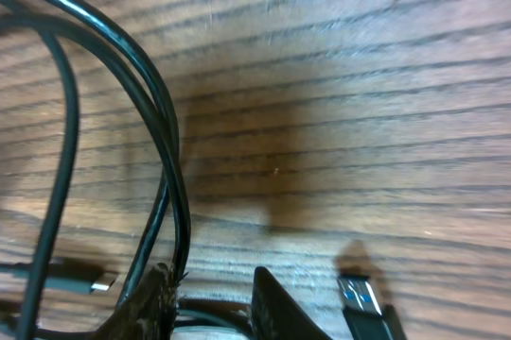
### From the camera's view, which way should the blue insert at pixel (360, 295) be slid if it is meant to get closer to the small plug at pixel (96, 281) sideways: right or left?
Left.

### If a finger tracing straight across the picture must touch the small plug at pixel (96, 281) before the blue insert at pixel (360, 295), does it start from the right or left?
Left.

